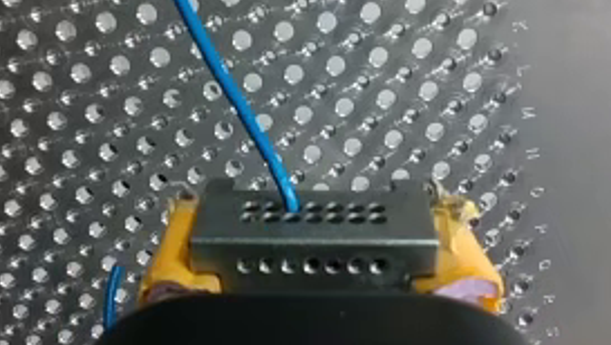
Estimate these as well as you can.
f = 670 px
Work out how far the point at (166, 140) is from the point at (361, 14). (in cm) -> 11.3 cm.
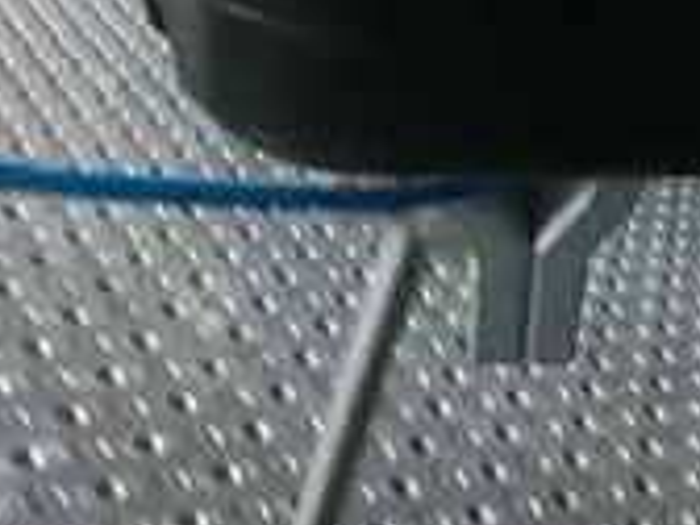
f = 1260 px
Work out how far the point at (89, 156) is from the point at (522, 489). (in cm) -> 19.5 cm.
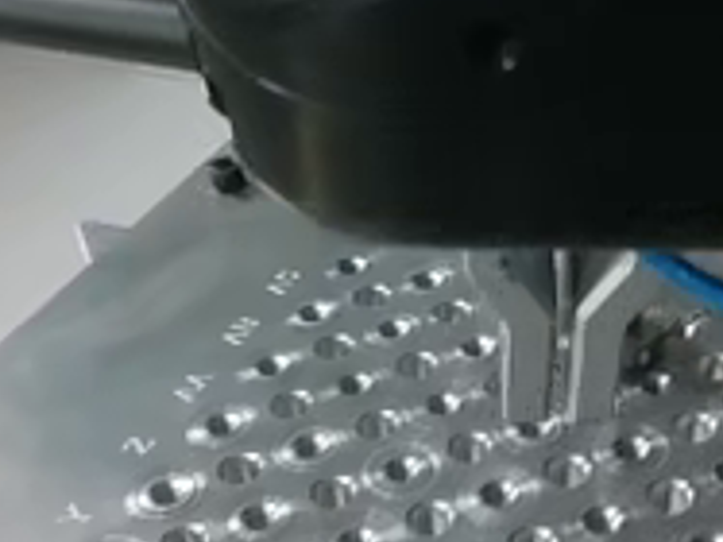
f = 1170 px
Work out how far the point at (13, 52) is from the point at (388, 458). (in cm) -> 208.5 cm.
